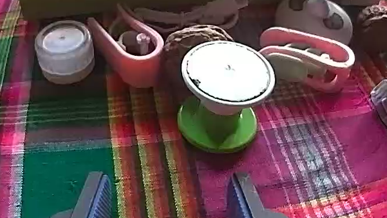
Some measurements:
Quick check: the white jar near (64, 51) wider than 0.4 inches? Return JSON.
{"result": true}

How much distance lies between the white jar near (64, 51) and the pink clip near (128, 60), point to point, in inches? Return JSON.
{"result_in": 1.1}

